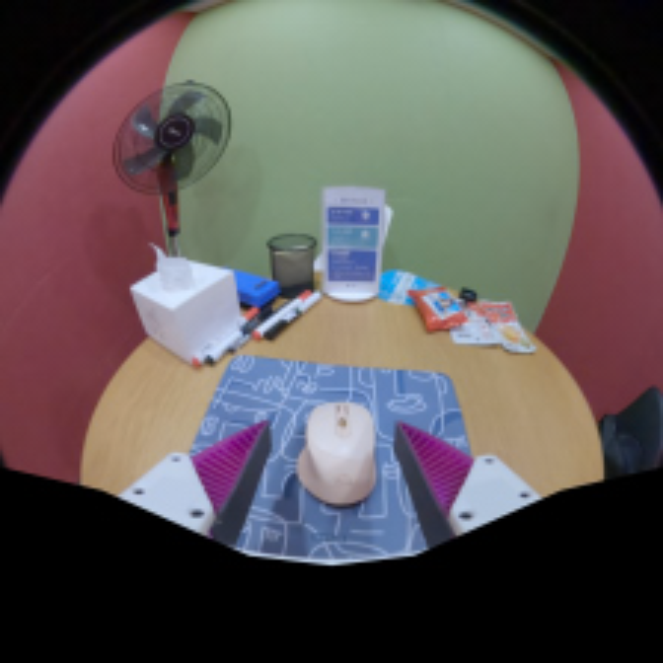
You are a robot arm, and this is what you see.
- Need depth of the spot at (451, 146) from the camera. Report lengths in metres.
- ~0.84 metres.
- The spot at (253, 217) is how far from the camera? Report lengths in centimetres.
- ~116 centimetres.
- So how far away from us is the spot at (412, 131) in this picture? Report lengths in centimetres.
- ~83 centimetres.
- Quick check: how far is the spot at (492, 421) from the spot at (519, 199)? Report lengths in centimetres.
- ~126 centimetres.
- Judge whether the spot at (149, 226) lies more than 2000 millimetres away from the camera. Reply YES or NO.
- NO.
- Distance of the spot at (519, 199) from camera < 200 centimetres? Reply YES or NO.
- YES.
